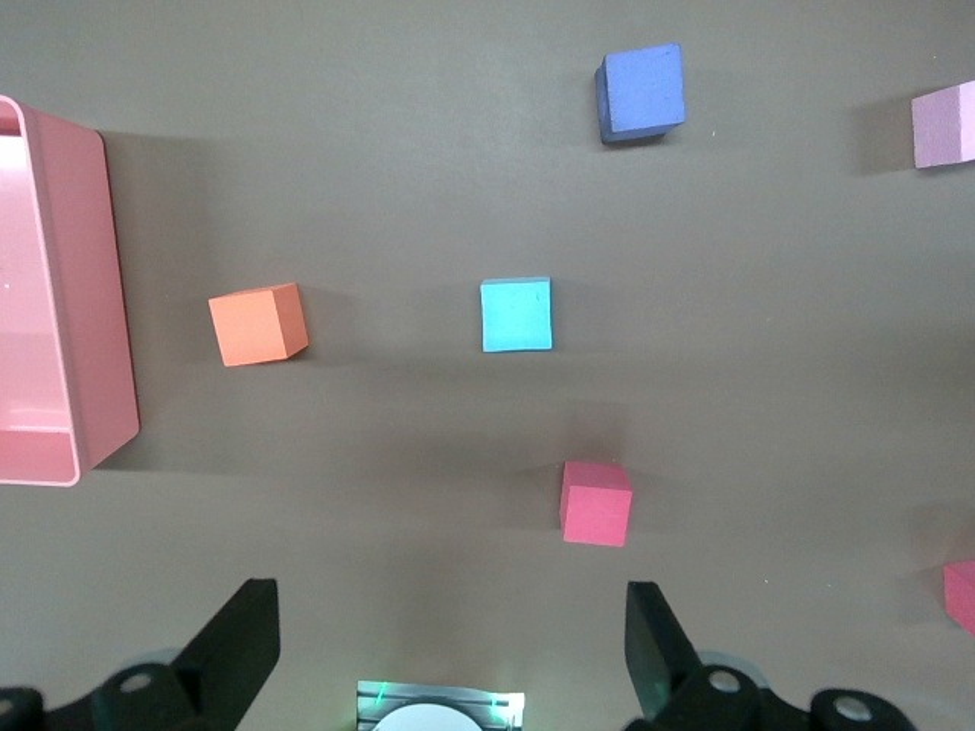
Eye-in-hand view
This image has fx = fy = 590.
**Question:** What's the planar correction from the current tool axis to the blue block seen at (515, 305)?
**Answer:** Right by 3.0 cm; up by 8.9 cm

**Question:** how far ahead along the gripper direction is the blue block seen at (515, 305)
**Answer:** About 35.6 cm

